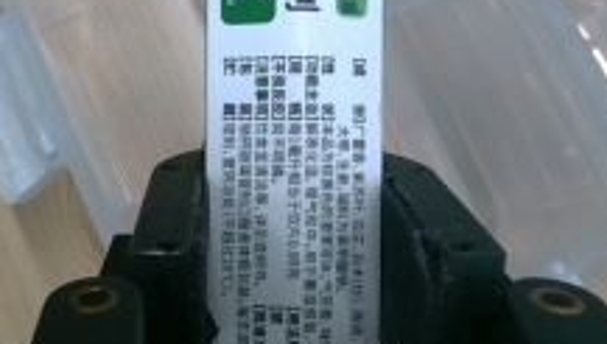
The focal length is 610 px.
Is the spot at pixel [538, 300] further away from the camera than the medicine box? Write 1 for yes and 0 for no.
0
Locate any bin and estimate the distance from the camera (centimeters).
[541, 37], 35.8 cm
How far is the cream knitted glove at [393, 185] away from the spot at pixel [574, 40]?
I can't spot any cream knitted glove.
